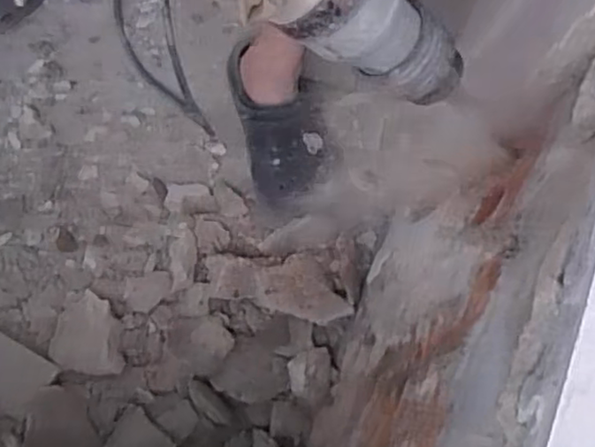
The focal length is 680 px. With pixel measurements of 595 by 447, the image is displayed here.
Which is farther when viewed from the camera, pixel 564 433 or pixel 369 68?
pixel 369 68

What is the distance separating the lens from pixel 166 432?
723mm

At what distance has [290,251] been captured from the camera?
0.823m

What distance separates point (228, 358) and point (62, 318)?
201 millimetres

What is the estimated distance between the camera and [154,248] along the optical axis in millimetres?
826

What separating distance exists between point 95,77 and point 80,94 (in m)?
0.033

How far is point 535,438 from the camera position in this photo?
0.266 meters

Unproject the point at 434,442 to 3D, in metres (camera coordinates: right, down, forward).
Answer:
(0.079, 0.130, 0.425)

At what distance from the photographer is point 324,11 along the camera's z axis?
371mm

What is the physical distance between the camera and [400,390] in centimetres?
54.7

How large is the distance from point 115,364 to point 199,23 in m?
0.489

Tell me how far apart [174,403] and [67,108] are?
16.34 inches

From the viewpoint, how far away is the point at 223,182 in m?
0.871

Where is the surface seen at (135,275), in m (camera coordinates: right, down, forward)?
(-0.197, 0.064, 0.807)

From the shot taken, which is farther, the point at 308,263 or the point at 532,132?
the point at 308,263

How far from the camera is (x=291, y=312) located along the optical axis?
77.8 cm

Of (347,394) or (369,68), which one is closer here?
(369,68)

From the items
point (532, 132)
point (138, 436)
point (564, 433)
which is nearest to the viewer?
point (564, 433)

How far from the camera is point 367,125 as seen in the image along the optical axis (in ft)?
3.041

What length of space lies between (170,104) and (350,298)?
0.356 meters

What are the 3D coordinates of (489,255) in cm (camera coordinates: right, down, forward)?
(12.9, 2.2, 49.5)

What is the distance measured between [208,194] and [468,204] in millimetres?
380

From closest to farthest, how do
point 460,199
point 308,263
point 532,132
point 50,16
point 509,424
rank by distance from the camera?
1. point 509,424
2. point 532,132
3. point 460,199
4. point 308,263
5. point 50,16
